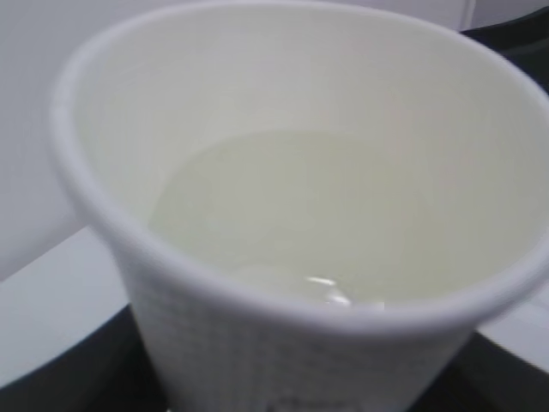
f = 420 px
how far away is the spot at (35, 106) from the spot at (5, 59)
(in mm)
44 millimetres.
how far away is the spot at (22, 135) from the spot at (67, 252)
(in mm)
118 millimetres.
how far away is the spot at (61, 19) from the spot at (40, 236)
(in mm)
205 millimetres.
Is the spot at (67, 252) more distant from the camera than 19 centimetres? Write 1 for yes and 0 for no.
1
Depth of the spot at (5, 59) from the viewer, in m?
0.329 metres.
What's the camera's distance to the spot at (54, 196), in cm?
41.5 centimetres.
